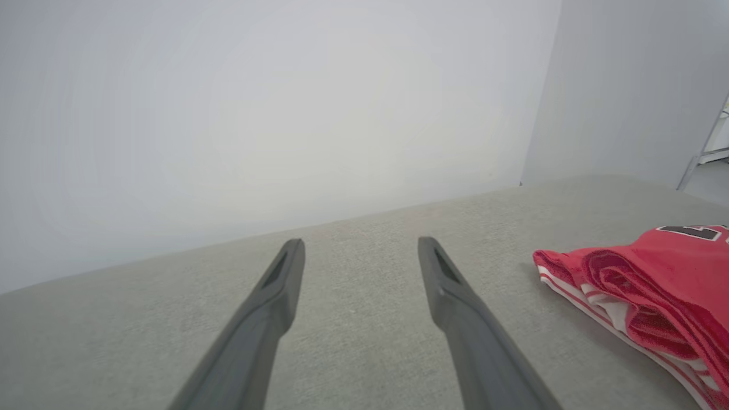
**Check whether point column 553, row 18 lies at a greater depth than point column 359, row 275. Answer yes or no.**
yes

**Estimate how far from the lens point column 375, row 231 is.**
roughly 366 mm

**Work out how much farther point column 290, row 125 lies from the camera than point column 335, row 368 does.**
roughly 250 mm

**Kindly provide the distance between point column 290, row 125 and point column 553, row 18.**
roughly 573 mm

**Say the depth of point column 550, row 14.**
roughly 540 mm

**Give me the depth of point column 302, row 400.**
roughly 186 mm

